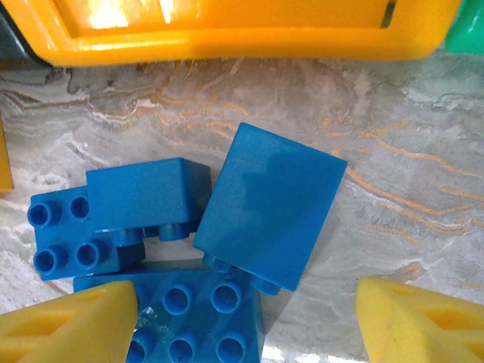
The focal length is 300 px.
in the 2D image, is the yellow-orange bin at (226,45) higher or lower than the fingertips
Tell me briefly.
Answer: The yellow-orange bin at (226,45) is higher in the 2D image.
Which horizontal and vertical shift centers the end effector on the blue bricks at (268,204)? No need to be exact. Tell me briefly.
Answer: Correction is 1 cm right and 3 cm up.
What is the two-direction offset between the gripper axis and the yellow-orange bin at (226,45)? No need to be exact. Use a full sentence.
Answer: It's 1 cm left and 7 cm up in the gripper's frame.
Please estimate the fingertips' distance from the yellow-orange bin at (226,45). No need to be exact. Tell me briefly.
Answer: About 8 cm from the yellow-orange bin at (226,45).
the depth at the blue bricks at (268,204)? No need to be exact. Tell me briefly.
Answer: Depth: 8 cm.
